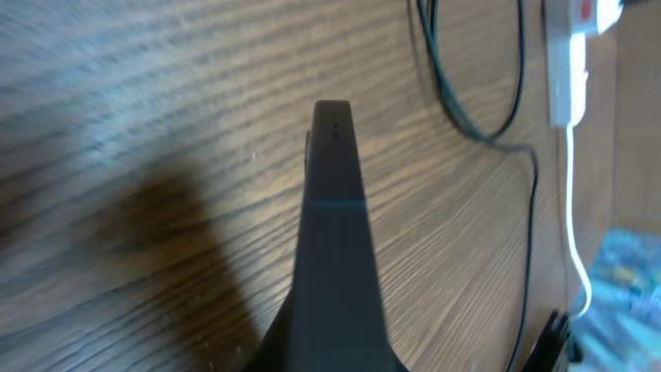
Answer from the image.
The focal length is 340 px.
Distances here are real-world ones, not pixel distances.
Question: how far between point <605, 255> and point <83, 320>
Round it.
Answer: The distance is about 104 cm.

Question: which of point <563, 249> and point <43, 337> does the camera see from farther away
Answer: Point <563, 249>.

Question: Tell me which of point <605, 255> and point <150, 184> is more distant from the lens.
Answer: I'd go with point <605, 255>.

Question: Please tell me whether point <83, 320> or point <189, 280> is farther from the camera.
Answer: Looks like point <189, 280>.

